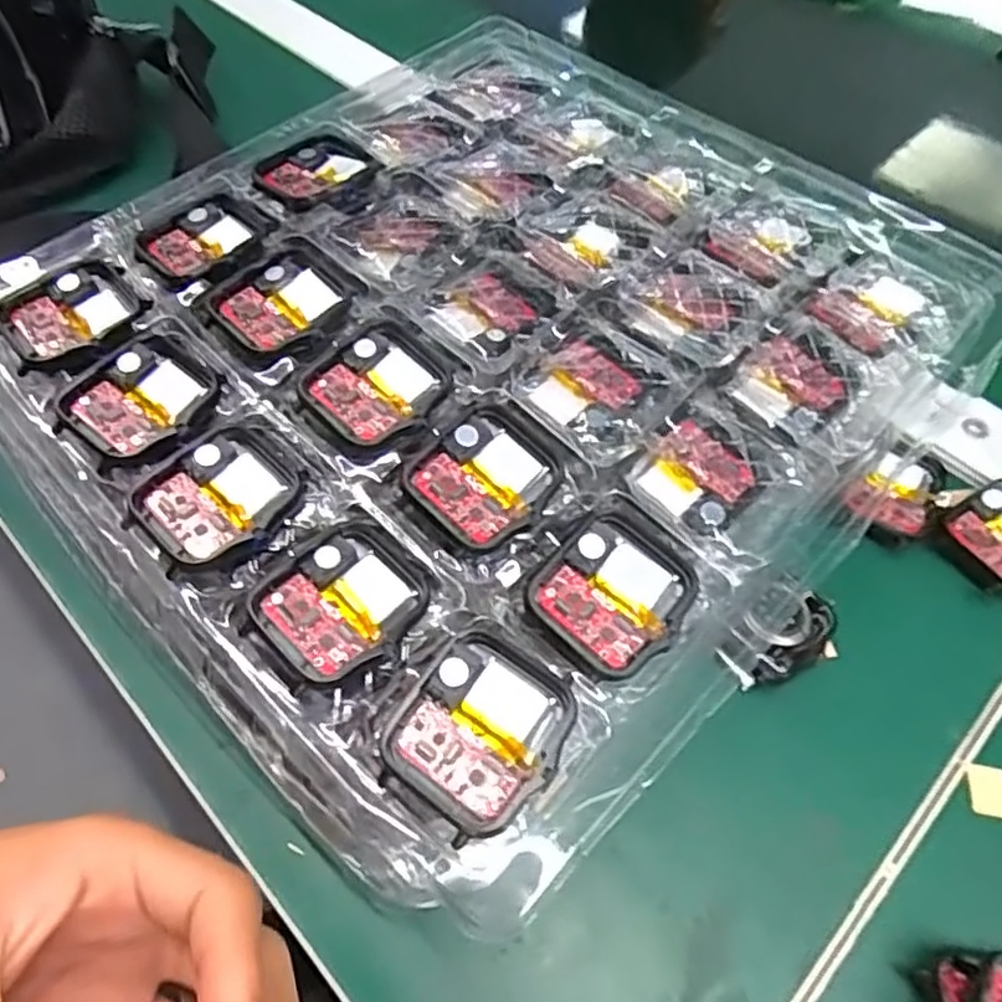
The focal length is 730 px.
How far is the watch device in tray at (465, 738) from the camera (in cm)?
18.3
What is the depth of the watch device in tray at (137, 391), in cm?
23.3
